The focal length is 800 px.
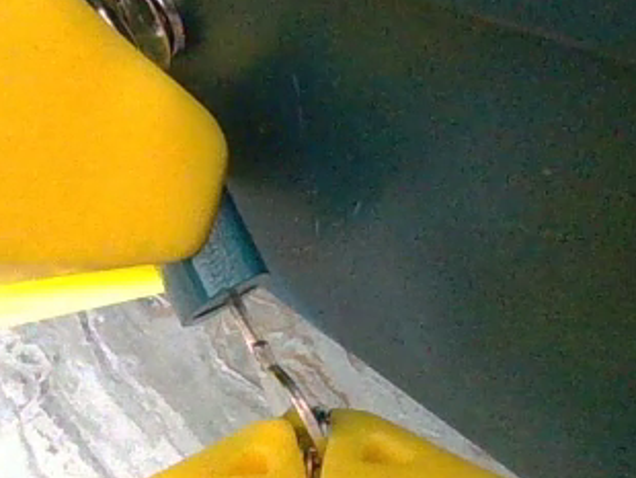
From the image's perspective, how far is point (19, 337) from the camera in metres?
0.21

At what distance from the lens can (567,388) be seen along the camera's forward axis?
8.7cm

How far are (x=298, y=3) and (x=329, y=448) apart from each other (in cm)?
4.5

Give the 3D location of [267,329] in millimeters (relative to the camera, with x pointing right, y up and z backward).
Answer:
(-11, -20, -183)

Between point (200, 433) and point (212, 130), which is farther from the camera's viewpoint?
point (200, 433)

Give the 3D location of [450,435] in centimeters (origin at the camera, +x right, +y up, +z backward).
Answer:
(2.5, -3.7, -15.6)

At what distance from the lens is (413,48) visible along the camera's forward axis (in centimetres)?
6.8

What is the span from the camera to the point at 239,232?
0.09m

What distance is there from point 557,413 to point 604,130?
0.04m

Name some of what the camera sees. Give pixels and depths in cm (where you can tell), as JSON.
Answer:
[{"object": "key", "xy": [280, 374]}, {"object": "padlock", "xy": [212, 255], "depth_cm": 9.1}]

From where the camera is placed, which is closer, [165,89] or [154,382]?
[165,89]

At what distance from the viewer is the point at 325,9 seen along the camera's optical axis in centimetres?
7.4

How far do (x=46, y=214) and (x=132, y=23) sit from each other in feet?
0.12

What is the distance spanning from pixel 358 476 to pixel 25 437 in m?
0.14

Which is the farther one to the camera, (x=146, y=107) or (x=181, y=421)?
(x=181, y=421)

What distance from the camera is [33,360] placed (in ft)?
0.68

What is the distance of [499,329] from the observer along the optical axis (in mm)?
90

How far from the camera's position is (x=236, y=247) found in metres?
0.09
